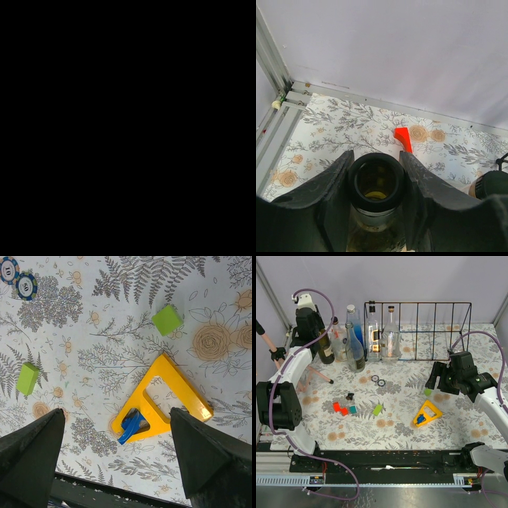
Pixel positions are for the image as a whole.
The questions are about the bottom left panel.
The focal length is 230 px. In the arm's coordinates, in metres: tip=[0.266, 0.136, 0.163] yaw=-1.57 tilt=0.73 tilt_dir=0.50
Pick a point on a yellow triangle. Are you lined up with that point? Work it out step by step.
Yellow triangle: pixel (164, 393)
Spot straight below the gripper: (164, 372)
Gap right in the picture ≈ -0.003 m
Gap up in the picture ≈ -0.032 m
Picture right, in the arm's axes = (cos(yaw), sin(yaw)) = (cos(-1.57), sin(-1.57)) = (0.001, -1.000)
Picture up, in the arm's axes = (-sin(yaw), cos(yaw)) = (1.000, 0.001)
Move = gap right × picture right + gap up × picture up = -0.003 × (0.001, -1.000) + (-0.032) × (1.000, 0.001) = (-0.032, 0.003) m
New position = tip + move = (0.266, 0.136) + (-0.032, 0.003) = (0.234, 0.139) m
Length of the move = √((-0.032)² + 0.003²) = 0.032 m
Lined up (within 0.02 m)? 0.032 ≥ 0.02, so no
